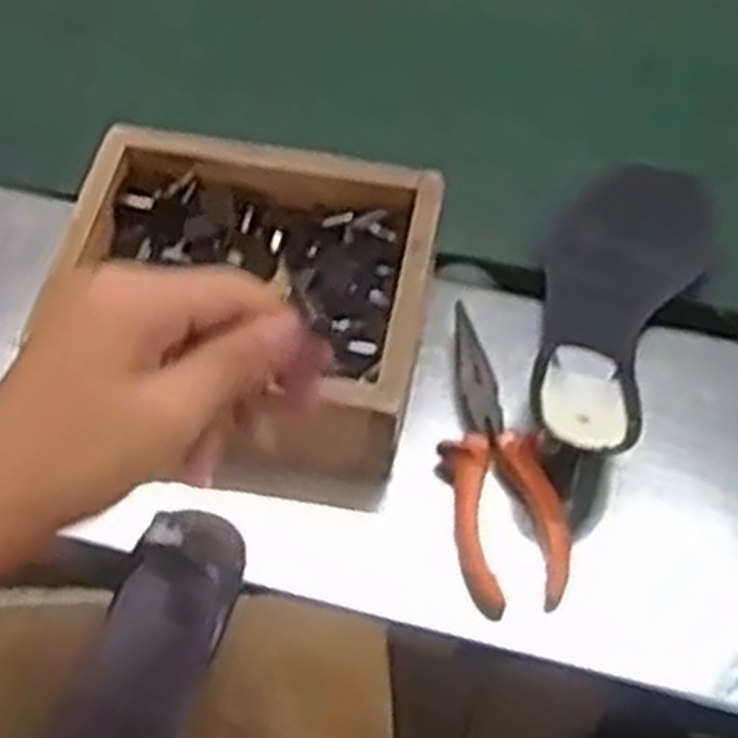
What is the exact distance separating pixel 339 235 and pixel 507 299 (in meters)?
0.096

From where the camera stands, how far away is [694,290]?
692 mm

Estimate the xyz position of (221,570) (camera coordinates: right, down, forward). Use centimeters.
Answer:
(-6.3, 8.6, 51.1)

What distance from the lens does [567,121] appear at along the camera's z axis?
2.562 ft

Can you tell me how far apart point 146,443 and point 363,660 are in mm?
186

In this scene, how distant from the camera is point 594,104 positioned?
30.58 inches

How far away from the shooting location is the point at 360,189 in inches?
24.72

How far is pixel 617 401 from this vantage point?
578 mm

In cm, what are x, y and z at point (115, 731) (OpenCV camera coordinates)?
(-10.4, 14.8, 48.6)

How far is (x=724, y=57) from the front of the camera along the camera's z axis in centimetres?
75.5

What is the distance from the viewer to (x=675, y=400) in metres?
0.633

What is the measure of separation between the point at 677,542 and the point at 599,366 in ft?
0.301

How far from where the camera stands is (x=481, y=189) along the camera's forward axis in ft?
2.601

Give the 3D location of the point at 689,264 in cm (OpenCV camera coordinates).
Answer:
(17.7, -5.8, 68.6)

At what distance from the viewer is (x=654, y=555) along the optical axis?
0.586 metres

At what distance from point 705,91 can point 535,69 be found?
10.8cm
